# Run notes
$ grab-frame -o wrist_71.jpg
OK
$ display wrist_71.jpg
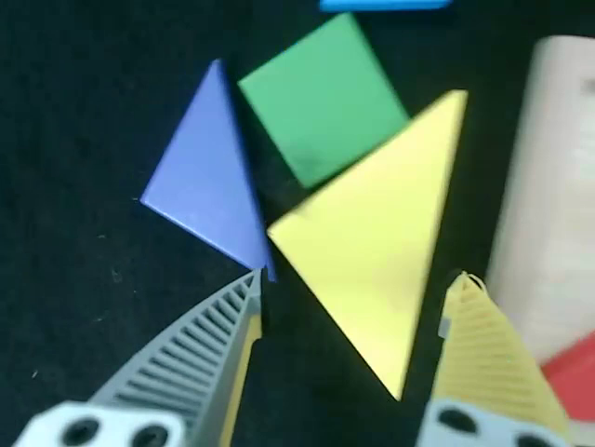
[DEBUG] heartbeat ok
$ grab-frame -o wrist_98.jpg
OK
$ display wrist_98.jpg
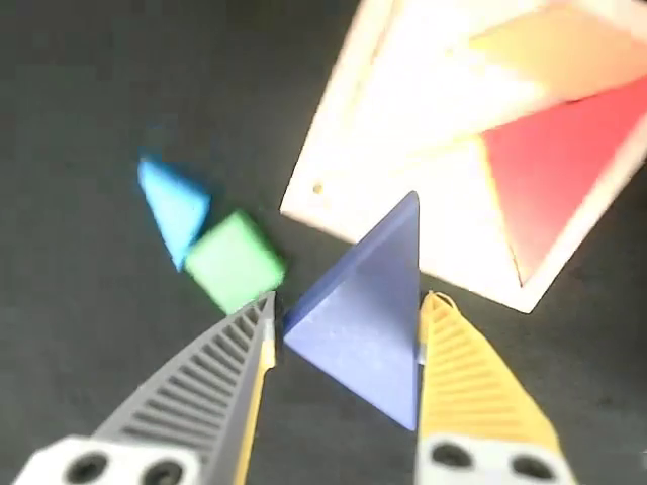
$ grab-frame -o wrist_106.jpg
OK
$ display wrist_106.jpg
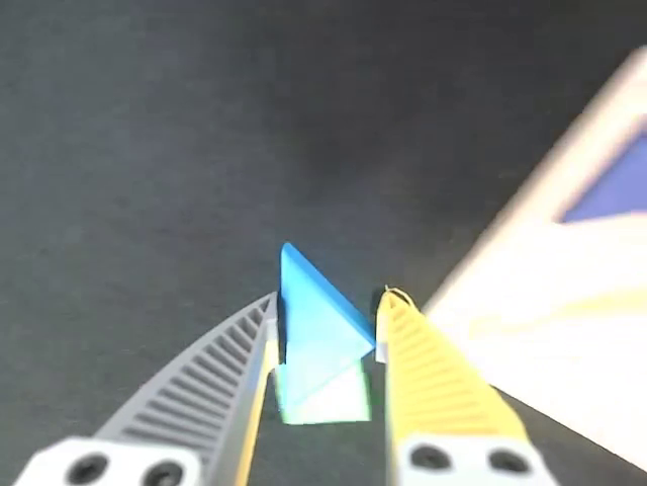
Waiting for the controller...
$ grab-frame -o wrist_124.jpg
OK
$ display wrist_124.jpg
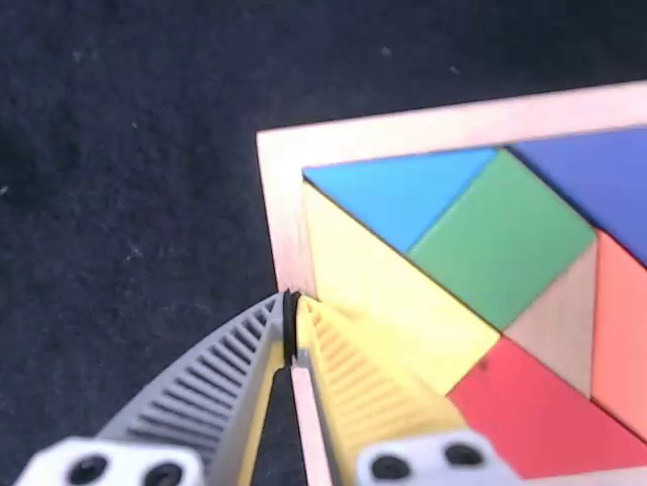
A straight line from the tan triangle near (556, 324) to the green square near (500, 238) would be 1 inch long.
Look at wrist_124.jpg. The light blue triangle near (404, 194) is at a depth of 5 inches.
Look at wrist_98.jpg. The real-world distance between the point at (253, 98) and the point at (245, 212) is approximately 2 inches.
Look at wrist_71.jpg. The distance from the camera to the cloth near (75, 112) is 5 inches.
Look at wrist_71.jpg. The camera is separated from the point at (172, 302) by 5 inches.
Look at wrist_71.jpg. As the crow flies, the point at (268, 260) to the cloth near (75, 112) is 3 inches.
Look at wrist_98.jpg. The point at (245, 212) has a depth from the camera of 8 inches.
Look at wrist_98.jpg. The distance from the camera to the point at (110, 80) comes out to 8 inches.
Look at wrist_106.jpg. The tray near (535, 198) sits 6 inches from the camera.
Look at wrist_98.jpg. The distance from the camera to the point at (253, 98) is 7 inches.
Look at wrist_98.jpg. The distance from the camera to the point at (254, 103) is 7 inches.
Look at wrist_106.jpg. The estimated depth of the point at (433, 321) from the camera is 7 inches.
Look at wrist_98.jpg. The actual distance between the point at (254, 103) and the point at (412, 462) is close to 8 inches.
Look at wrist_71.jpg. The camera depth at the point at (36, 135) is 5 inches.
